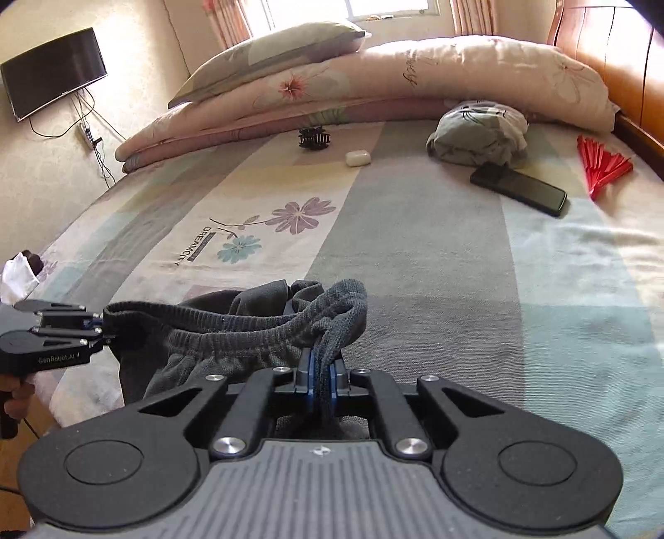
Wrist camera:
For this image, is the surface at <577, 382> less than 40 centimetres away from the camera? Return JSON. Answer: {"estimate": true}
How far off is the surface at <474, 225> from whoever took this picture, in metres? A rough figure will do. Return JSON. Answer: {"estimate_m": 0.37}
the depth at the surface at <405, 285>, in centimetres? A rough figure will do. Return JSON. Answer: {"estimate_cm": 32}
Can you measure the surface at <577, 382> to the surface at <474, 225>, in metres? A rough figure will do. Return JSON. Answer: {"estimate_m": 0.24}
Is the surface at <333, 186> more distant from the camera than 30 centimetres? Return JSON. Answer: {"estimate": true}
